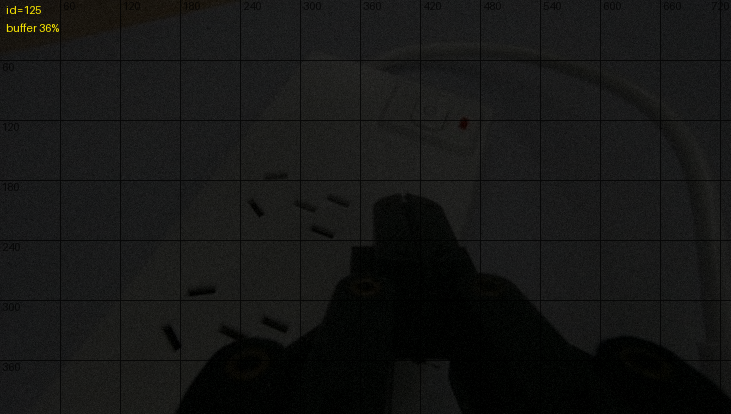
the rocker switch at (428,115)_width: 1.2 cm
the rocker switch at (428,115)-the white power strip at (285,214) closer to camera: The white power strip
